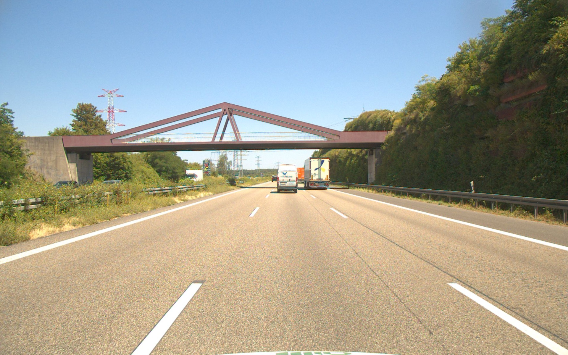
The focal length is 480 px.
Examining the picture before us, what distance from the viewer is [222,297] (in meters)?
6.13

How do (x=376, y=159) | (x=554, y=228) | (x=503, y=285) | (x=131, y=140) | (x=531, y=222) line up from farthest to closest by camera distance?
(x=131, y=140)
(x=376, y=159)
(x=531, y=222)
(x=554, y=228)
(x=503, y=285)

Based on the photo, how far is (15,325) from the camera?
4926 millimetres

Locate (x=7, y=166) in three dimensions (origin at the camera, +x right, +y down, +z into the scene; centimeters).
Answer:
(-2925, -85, 4966)

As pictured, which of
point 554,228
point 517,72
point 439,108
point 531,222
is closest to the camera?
point 554,228

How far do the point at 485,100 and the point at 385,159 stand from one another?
29.9 meters

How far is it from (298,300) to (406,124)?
51.6m

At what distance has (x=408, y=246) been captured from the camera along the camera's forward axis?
35.1 ft

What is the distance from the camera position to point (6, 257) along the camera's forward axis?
9.03 metres

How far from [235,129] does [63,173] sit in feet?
80.6

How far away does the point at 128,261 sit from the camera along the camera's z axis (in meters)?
8.62

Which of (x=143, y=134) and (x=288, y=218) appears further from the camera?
(x=143, y=134)

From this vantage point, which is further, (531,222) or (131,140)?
(131,140)

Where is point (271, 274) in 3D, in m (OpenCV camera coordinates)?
(-0.28, 1.53, 7.71)

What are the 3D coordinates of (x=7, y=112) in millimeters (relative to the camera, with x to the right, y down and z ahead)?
(-34323, -7168, 58298)

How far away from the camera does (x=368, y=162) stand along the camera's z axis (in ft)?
239

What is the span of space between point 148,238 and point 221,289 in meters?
5.90

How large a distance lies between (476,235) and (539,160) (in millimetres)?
13550

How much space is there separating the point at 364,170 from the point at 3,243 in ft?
236

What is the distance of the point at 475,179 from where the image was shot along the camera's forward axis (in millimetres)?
30439

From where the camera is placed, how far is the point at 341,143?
221ft

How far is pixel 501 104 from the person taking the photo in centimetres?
3052

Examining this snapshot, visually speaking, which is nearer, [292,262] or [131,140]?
[292,262]
